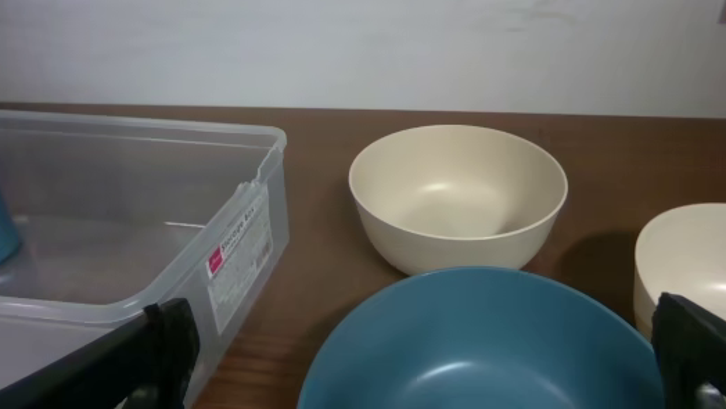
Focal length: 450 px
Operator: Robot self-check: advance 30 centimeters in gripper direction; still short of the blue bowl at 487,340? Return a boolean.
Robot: False
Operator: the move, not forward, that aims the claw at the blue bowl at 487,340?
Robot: 4.3 centimeters to the right and 13.6 centimeters down
